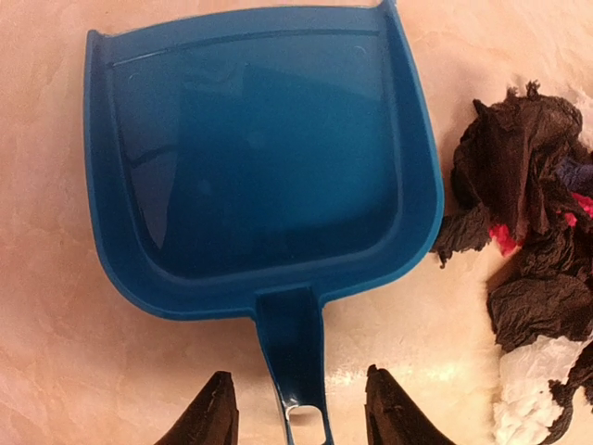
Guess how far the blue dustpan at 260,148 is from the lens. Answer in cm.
Somewhere near 11.4 cm.
